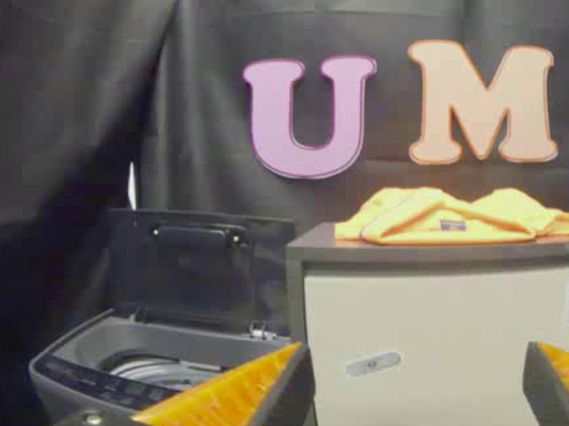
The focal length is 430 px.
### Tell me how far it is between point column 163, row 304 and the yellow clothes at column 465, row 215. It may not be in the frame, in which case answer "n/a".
558 mm

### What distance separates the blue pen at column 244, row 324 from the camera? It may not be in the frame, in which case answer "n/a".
n/a

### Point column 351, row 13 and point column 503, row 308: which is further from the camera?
Point column 351, row 13

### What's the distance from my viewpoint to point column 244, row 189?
981 mm

